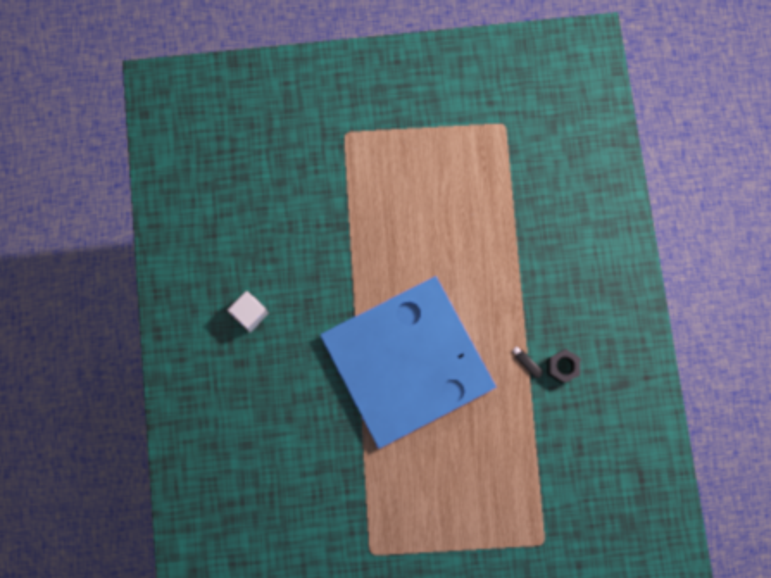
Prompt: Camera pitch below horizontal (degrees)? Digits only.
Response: 78

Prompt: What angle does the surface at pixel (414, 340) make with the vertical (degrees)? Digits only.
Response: 90

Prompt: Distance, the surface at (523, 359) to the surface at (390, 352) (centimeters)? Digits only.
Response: 17.7

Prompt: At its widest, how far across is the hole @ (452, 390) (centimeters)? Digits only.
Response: 3.0

